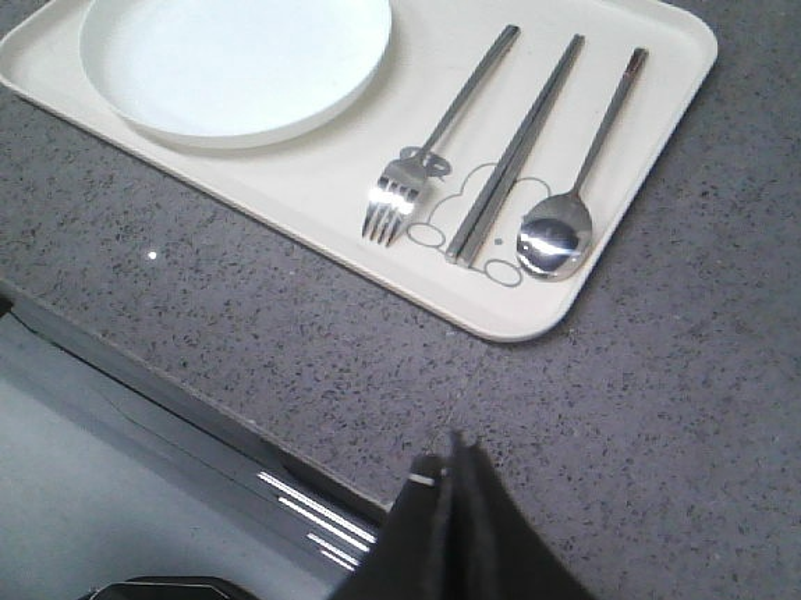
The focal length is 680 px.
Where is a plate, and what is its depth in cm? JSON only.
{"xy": [202, 73], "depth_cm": 41.8}
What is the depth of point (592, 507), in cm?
29.6
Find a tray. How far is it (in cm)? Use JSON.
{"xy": [304, 187], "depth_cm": 37.9}
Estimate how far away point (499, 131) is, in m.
0.401
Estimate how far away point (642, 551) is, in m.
0.287
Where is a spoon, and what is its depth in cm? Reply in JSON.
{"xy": [555, 235], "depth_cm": 35.5}
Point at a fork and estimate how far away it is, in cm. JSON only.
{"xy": [404, 177], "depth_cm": 37.0}
